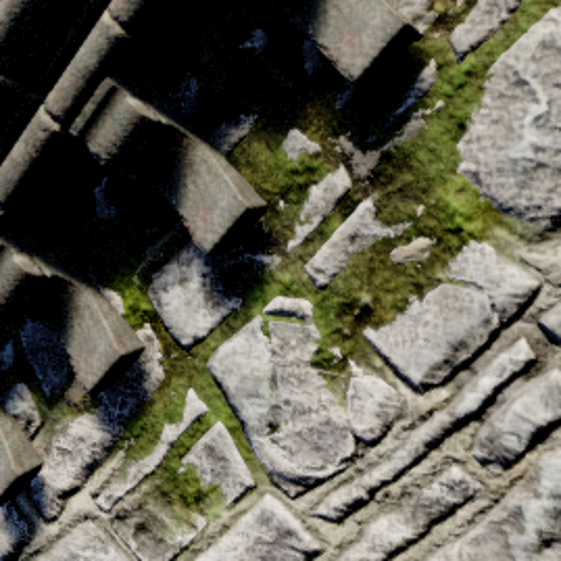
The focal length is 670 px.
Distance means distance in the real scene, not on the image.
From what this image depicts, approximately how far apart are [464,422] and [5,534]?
279 cm

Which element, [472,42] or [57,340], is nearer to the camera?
[472,42]

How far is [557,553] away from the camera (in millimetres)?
2739

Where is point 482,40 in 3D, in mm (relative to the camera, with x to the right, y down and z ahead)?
(792, -939, 2476)

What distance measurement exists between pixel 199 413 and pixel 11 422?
1.23 meters

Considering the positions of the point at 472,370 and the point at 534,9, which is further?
the point at 472,370

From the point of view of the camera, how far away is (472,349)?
2729 mm

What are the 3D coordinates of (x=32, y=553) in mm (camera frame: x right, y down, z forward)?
(-1377, 1499, 4024)

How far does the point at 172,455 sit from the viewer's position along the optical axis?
348cm

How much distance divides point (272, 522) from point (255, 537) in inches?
5.0

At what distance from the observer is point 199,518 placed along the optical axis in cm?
347

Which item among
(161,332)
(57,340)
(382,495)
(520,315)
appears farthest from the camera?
(57,340)

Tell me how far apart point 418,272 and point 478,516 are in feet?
3.38

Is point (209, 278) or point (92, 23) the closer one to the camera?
point (92, 23)

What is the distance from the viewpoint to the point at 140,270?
3.37 metres

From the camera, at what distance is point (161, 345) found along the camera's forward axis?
3.39m

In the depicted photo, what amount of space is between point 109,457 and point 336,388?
1.37m

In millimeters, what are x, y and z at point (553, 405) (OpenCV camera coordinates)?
(1070, 474, 2634)

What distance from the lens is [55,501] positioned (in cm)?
388

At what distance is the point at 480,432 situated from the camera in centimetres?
278

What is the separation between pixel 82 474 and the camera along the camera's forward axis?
12.3ft

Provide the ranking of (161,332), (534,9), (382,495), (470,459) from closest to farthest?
1. (534,9)
2. (470,459)
3. (382,495)
4. (161,332)

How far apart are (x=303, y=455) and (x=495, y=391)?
940 millimetres
